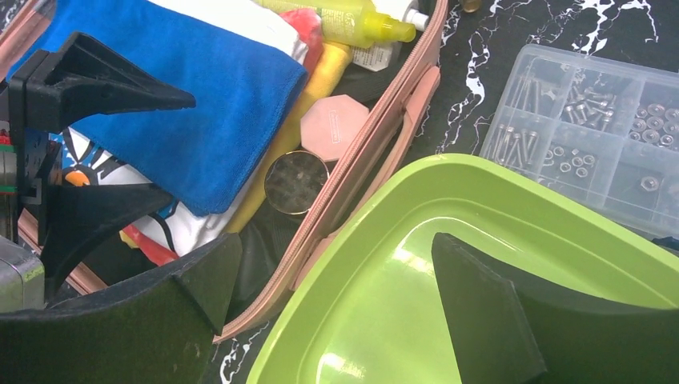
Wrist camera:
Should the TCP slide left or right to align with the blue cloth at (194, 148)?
Left

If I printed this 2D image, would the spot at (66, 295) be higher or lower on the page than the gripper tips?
Lower

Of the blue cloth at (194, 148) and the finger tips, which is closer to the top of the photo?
The blue cloth at (194, 148)

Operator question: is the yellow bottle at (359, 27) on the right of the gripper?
Yes

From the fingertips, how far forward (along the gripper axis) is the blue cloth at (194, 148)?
About 5.4 inches

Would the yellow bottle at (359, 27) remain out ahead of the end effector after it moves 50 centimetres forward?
No

